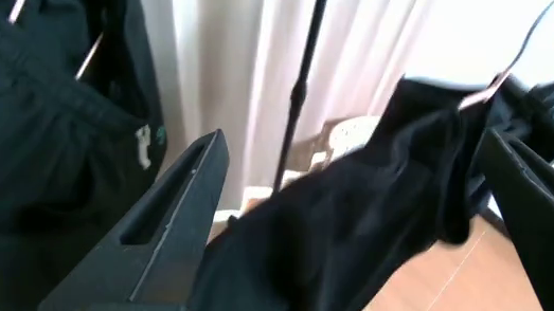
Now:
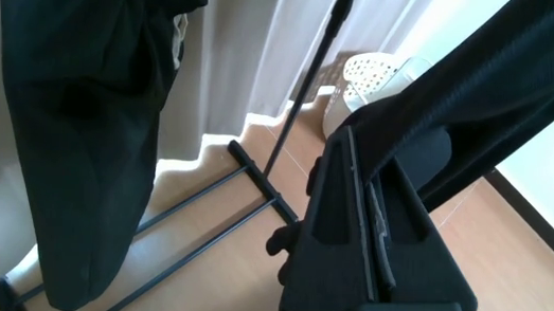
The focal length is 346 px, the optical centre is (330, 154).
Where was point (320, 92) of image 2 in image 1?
[314, 160]
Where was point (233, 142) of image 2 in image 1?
[231, 217]
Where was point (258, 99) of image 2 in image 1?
[255, 174]
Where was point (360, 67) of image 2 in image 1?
[348, 132]
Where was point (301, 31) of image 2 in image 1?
[283, 109]
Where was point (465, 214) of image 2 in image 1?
[474, 266]
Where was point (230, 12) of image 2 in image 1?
[212, 104]
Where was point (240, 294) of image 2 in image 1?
out of view
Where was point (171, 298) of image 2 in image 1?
out of view
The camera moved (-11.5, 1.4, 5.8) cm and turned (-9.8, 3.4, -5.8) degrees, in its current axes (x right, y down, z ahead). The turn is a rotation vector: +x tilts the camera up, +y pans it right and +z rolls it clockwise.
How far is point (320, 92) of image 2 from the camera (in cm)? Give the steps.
Match in image 1: (314, 160)
Lens distortion: small
Corrected for the turn = (314, 160) rotated by (9.8, -3.4, 5.8) degrees = (296, 98)
Disparity in x = 296 - 320 = -24 px
Pixels from centre = 296 - 330 = -34 px
Depth = (focal length * move right - pixels from centre * move ahead) / disparity = (346 * (-11.5) - (-34) * 5.8) / (-24) = (-3979 - (-197.2)) / (-24) = -3781.8 / (-24) = 157.6 cm
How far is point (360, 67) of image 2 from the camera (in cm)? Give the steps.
Match in image 1: (348, 132)
Lens distortion: small
Corrected for the turn = (348, 132) rotated by (9.8, -3.4, 5.8) degrees = (333, 72)
Disparity in x = 333 - 360 = -27 px
Pixels from centre = 333 - 330 = 3 px
Depth = (focal length * move right - pixels from centre * move ahead) / disparity = (346 * (-11.5) - 3 * 5.8) / (-27) = (-3979 - 17.4) / (-27) = -3996.4 / (-27) = 148.0 cm
